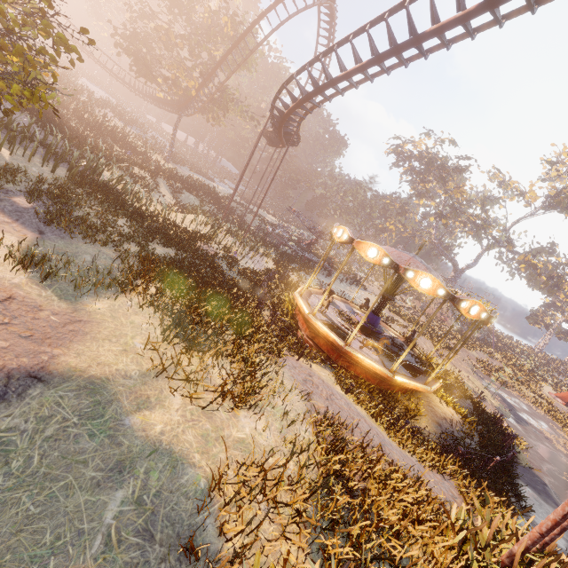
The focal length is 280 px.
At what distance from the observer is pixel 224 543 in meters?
3.42

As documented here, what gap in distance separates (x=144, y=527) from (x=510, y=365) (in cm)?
4551

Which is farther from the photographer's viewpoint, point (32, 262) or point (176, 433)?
point (32, 262)

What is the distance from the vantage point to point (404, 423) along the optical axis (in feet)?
30.8

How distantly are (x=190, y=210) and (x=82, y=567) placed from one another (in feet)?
76.6

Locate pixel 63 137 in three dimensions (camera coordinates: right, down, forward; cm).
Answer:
(-1264, -842, 1628)

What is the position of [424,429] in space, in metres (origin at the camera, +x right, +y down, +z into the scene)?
(4.91, 5.06, 9.91)

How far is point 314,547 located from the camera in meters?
3.90

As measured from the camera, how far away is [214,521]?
11.7 ft

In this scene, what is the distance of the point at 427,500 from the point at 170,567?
522 cm

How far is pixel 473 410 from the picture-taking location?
46.7ft

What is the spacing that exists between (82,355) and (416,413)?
1064cm

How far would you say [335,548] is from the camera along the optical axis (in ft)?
13.2

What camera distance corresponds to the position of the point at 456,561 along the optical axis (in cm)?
502

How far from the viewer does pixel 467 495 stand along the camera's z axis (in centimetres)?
774

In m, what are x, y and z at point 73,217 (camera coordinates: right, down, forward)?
(-6.41, -2.01, 8.63)

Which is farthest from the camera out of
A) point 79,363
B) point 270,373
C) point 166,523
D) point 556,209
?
point 556,209

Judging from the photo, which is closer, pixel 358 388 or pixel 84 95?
pixel 358 388

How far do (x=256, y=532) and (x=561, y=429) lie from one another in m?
30.8

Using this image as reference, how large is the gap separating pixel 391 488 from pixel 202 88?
37.9 meters

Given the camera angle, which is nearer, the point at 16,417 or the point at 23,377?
the point at 16,417

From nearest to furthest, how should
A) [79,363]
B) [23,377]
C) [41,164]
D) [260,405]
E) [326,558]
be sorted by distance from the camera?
1. [326,558]
2. [23,377]
3. [79,363]
4. [260,405]
5. [41,164]

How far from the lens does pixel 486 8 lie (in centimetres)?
932
